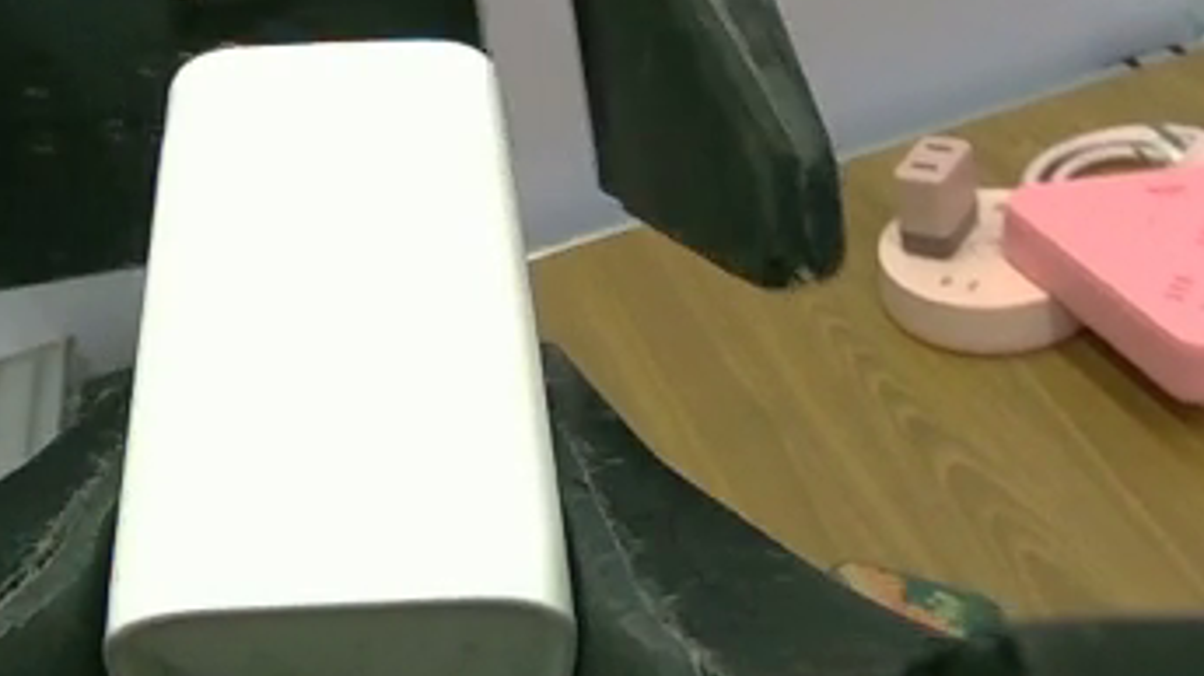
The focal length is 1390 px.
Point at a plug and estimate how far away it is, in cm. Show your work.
Pixel: (337, 471)
Edges: (125, 481), (551, 458)
Apparent size = √((551 - 125)² + (481 - 458)²) = 427 px
True size ≈ 3.0 cm
Distance = focal length × true size / apparent size = 1390 × 3.0 / 427 = 9.8 cm
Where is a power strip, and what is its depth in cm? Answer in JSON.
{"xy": [1174, 267], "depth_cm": 57.8}
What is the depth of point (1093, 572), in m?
0.528
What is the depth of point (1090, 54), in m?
0.883
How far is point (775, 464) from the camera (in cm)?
62.0
